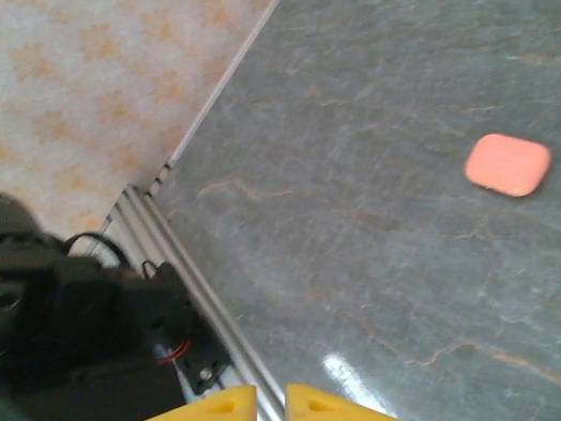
### How much is the width of the pink case at pixel (x=505, y=165) (centimetres)? Answer in a sentence.
A gripper closing on the pink case at pixel (x=505, y=165) needs an opening of about 6.1cm.

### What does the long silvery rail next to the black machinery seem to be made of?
Metal, probably aluminium

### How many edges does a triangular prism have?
Nine edges

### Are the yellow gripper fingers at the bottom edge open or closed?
The gripper looks closed, or very nearly so, with its yellow fingers almost touching.

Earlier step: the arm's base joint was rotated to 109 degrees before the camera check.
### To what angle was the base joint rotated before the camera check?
109 degrees

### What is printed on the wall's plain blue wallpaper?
The wallpaper isn't plain blue; it is pale with an orange-tan floral pattern.

